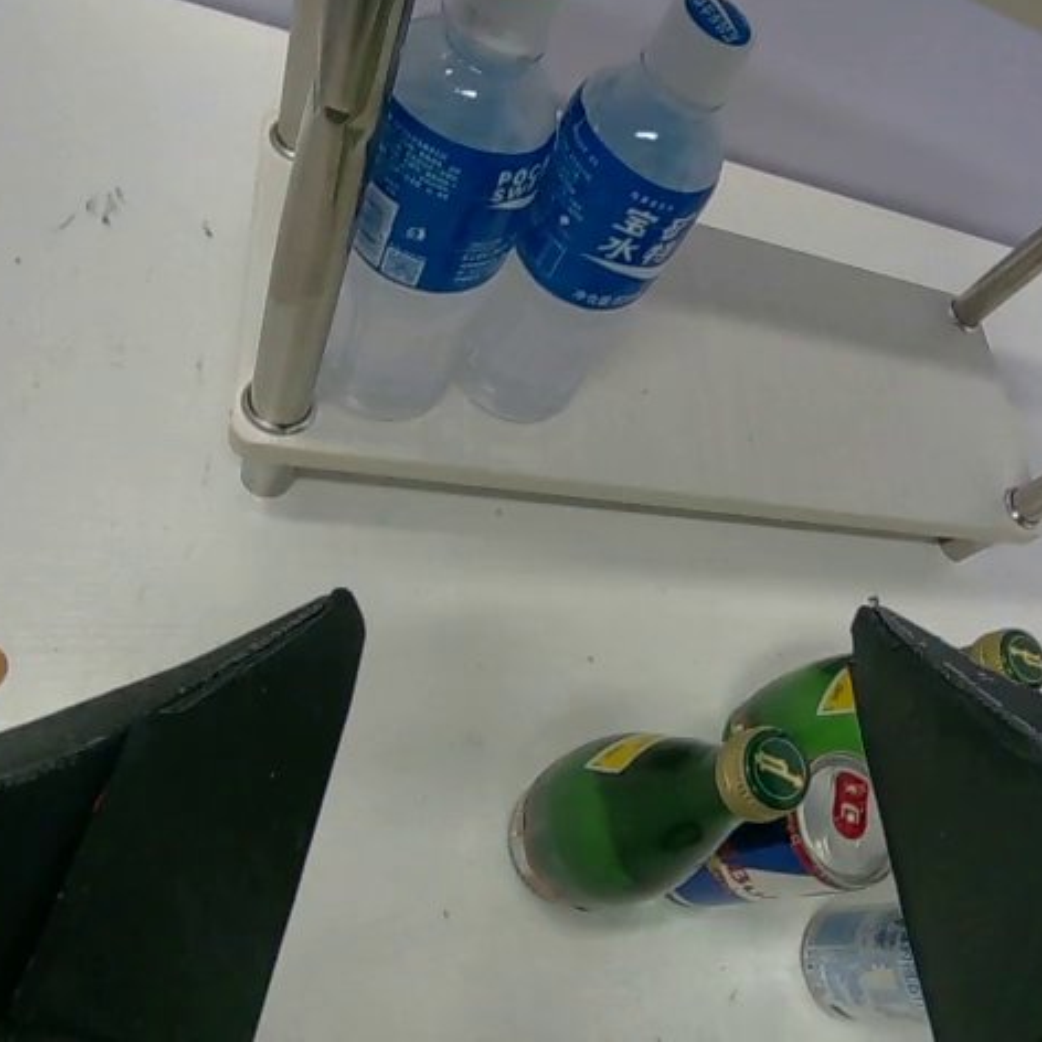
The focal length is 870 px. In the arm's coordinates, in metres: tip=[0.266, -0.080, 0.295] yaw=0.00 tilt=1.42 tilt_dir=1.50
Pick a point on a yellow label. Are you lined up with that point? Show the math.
Yellow label: at (623, 753)
Going straight down, the gripper lands at: (337, 850)
Gap right in the picture ≈ 0.085 m
Gap up in the picture ≈ 0.029 m
Picture right, in the arm's axes = (cos(yaw), sin(yaw)) = (cos(0.00), sin(0.00)) = (1.000, 0.000)
Picture up, in the arm's axes = (-sin(yaw), cos(yaw)) = (0.000, 1.000)
Move = gap right × picture right + gap up × picture up = 0.085 × (1.000, 0.000) + 0.029 × (0.000, 1.000) = (0.085, 0.029) m
Target = tip + move = (0.266, -0.080) + (0.085, 0.029) = (0.351, -0.051) m
Length of the move = √(0.085² + 0.029²) = 0.090 m
Lined up (within 0.02 m)? 0.090 ≥ 0.02, so no
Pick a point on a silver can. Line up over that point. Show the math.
Silver can: at (857, 959)
Going straight down, the gripper lands at: (337, 850)
Gap right in the picture ≈ 0.244 m
Gap up in the picture ≈ -0.035 m
Picture right, in the arm's axes = (cos(yaw), sin(yaw)) = (cos(0.00), sin(0.00)) = (1.000, 0.000)
Picture up, in the arm's axes = (-sin(yaw), cos(yaw)) = (0.000, 1.000)
Move = gap right × picture right + gap up × picture up = 0.244 × (1.000, 0.000) + (-0.035) × (0.000, 1.000) = (0.244, -0.035) m
Target = tip + move = (0.266, -0.080) + (0.244, -0.035) = (0.510, -0.115) m
Length of the move = √(0.244² + (-0.035)²) = 0.246 m
Lined up before the move (within 0.02 m)? 0.246 ≥ 0.02, so no
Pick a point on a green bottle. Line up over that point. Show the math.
Green bottle: at (628, 811)
Going straight down, the gripper lands at: (337, 850)
Gap right in the picture ≈ 0.084 m
Gap up in the picture ≈ 0.006 m
Picture right, in the arm's axes = (cos(yaw), sin(yaw)) = (cos(0.00), sin(0.00)) = (1.000, 0.000)
Picture up, in the arm's axes = (-sin(yaw), cos(yaw)) = (0.000, 1.000)
Move = gap right × picture right + gap up × picture up = 0.084 × (1.000, 0.000) + 0.006 × (0.000, 1.000) = (0.084, 0.006) m
Target = tip + move = (0.266, -0.080) + (0.084, 0.006) = (0.350, -0.074) m
Length of the move = √(0.084² + 0.006²) = 0.084 m
Lined up before the move (within 0.02 m)? 0.084 ≥ 0.02, so no
